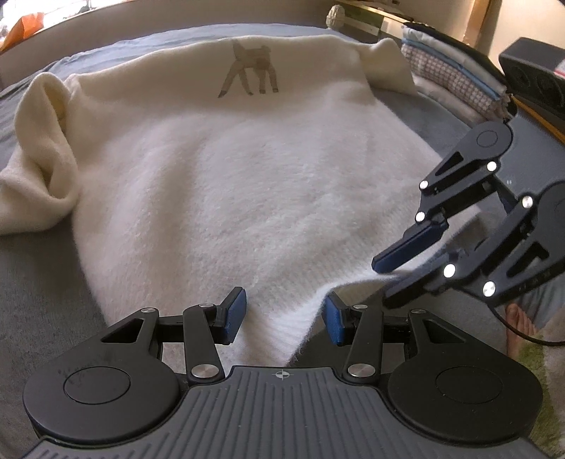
The camera sees the surface at (343, 165) at a depth of 10.5 in.
The surface at (345, 426) has a depth from the camera of 1.6 in.
Measured in 3D, the distance from the surface at (323, 265) to the surface at (355, 93) is 12.3 in.
The range from the camera to the surface at (399, 35) is 41.6 in.
